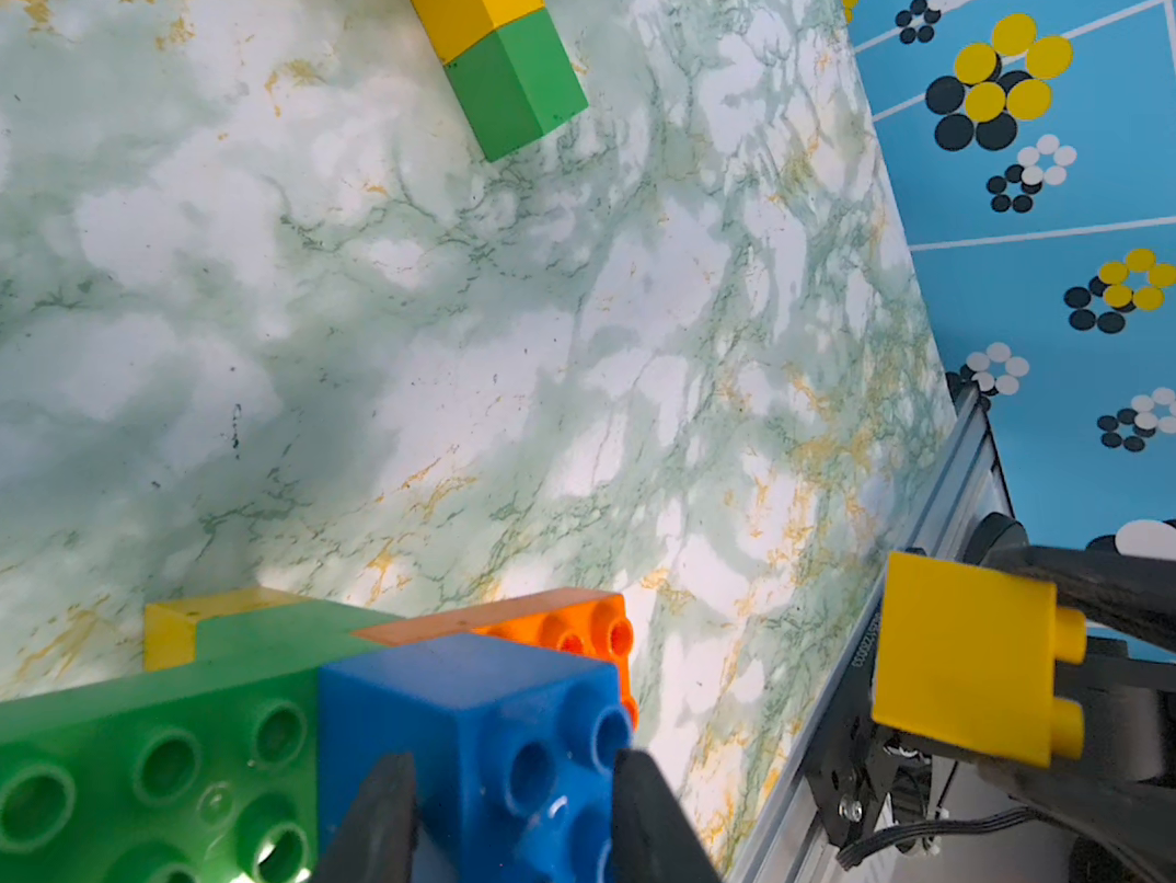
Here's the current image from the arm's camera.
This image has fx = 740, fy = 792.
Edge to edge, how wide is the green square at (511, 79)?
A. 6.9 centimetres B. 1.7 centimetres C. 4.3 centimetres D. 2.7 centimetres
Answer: C. 4.3 centimetres
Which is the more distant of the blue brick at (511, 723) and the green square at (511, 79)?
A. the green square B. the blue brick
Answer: A. the green square
